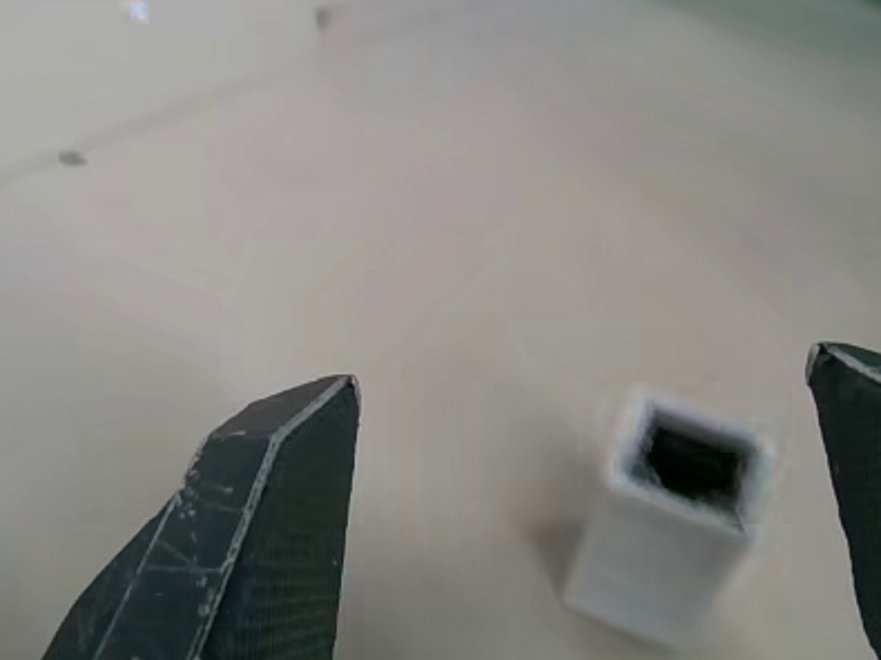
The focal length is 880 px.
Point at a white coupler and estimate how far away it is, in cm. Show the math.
Location: (672, 520)
Edge pixels: (598, 499), (745, 551)
Span in pixels = √((745 - 598)² + (551 - 499)²) = 156 px
Physical span ≈ 1.9 cm
Depth = focal length · physical span / span in pixels = 880 · 1.9 / 156 = 10.7 cm
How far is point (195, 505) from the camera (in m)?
0.069
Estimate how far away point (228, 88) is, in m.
0.234
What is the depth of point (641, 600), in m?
0.124
